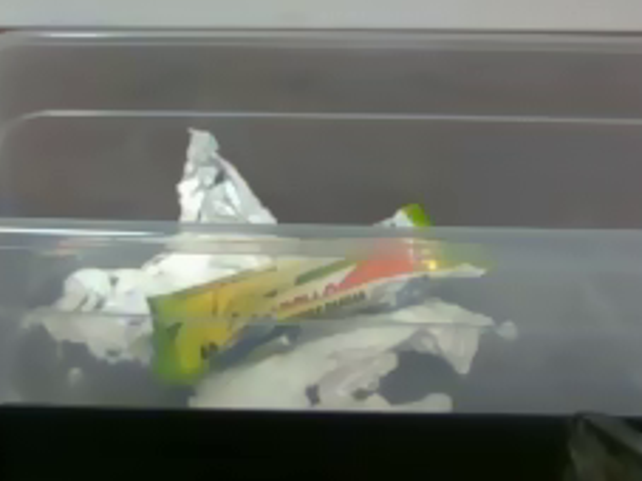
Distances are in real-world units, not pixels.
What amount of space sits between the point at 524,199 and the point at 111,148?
17.2 centimetres

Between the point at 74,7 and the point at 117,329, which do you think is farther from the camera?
the point at 74,7

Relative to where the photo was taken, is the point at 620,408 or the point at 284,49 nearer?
the point at 620,408

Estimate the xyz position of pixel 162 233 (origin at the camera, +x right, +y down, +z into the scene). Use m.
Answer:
(-0.042, -0.002, 0.241)

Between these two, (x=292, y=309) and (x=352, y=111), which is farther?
(x=352, y=111)

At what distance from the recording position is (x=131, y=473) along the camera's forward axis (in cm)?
27.6

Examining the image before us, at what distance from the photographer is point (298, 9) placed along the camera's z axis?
0.620 meters

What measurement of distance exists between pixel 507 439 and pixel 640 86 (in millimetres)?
166

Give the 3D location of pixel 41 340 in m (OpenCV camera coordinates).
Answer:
(-0.081, 0.030, 0.261)

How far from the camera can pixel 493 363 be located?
11.45 inches

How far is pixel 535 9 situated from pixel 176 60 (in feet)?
1.219

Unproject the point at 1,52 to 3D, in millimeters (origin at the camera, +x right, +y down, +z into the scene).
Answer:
(-115, -68, 317)

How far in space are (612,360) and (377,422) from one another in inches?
2.77

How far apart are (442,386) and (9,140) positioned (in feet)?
0.579

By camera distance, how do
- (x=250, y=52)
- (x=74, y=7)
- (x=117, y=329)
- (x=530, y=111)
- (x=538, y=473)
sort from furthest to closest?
(x=74, y=7)
(x=530, y=111)
(x=250, y=52)
(x=538, y=473)
(x=117, y=329)

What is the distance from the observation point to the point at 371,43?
36.0 cm

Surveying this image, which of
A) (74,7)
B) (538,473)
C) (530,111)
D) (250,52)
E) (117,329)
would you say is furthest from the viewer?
(74,7)

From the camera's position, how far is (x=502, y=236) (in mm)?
260

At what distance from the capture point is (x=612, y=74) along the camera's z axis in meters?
0.384

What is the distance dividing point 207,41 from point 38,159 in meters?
0.083

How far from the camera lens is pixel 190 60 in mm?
348

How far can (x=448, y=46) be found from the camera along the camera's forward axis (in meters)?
0.366

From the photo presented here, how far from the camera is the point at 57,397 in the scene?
0.278 metres
